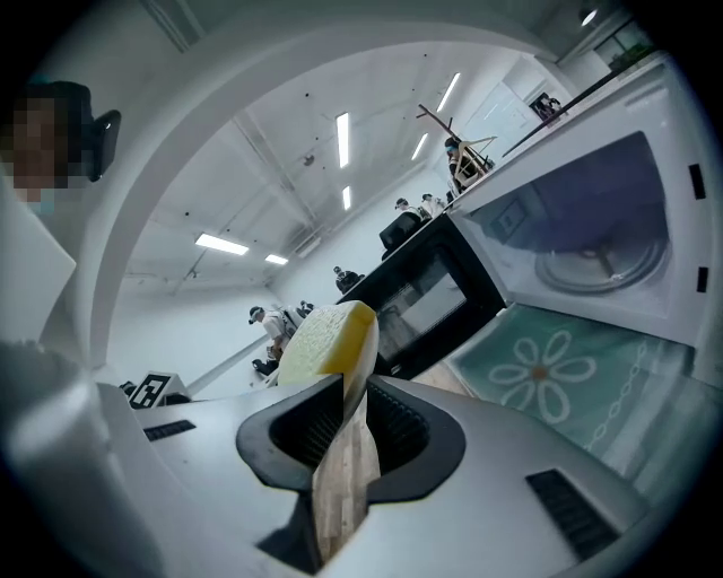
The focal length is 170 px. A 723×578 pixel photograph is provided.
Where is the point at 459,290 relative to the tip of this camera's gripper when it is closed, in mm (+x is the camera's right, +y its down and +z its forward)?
(210, -53, 208)

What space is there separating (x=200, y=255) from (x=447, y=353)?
3.79 meters

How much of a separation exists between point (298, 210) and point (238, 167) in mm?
2213

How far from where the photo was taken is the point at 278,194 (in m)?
3.12

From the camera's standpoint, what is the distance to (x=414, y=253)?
1.016 feet

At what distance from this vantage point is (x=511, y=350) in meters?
0.23

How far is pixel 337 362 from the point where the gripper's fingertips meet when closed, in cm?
1.0

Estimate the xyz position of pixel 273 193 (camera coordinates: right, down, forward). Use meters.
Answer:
(-1.699, -1.968, 2.997)

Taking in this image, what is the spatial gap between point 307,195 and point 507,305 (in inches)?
183.41

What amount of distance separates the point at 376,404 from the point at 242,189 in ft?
11.46

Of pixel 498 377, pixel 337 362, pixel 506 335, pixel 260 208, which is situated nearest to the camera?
pixel 337 362

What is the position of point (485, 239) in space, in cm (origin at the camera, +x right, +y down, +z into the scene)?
(24.0, -9.6, 27.4)

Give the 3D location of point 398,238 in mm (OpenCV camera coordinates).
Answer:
(303, -393, 1244)

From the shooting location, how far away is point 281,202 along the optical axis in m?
3.41

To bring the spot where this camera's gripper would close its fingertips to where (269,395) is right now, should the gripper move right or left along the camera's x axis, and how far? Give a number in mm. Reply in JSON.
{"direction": "left", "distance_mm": 36}

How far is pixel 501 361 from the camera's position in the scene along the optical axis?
0.23 meters

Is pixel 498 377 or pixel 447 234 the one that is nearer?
pixel 498 377

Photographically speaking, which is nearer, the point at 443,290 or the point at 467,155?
the point at 443,290

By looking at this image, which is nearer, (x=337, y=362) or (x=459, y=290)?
(x=337, y=362)

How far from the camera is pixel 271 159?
7.345ft

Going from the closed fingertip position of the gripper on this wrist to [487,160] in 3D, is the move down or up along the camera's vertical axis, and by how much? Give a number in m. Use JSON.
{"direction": "up", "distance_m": 1.026}

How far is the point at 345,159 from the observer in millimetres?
2729

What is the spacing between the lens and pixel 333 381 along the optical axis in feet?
0.31

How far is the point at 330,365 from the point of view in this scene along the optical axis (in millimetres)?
111

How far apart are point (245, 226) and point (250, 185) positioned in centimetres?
99.7

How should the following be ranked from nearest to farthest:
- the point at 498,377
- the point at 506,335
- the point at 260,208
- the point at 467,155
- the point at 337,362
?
the point at 337,362, the point at 498,377, the point at 506,335, the point at 467,155, the point at 260,208

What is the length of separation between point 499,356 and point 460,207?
0.27m
